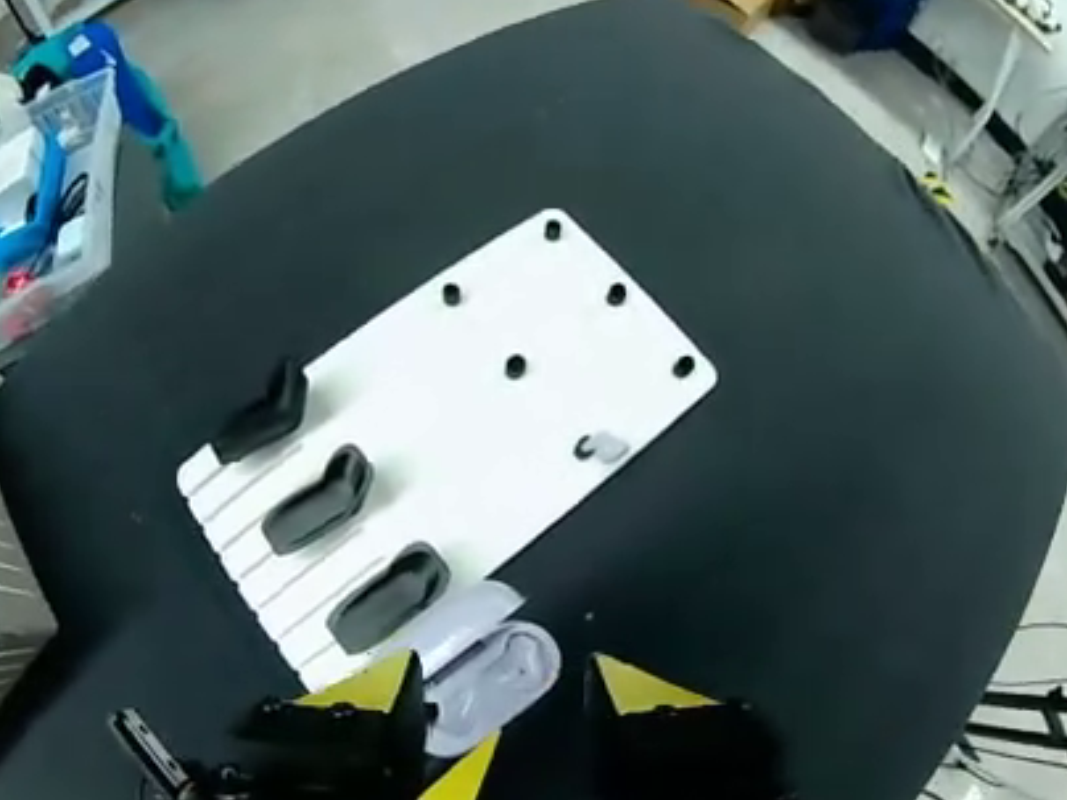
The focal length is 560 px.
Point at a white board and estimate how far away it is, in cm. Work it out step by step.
Location: (468, 444)
Opposite edges: (359, 327), (523, 545)
Apparent size = sqrt((523 - 359)^2 + (545 - 327)^2) = 273 px
Physical size: about 16.0 cm
Distance from the camera = focal length * physical size / apparent size = 560 * 16.0 / 273 = 32.8 cm
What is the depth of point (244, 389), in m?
0.319
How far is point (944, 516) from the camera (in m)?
0.319
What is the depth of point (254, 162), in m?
0.367
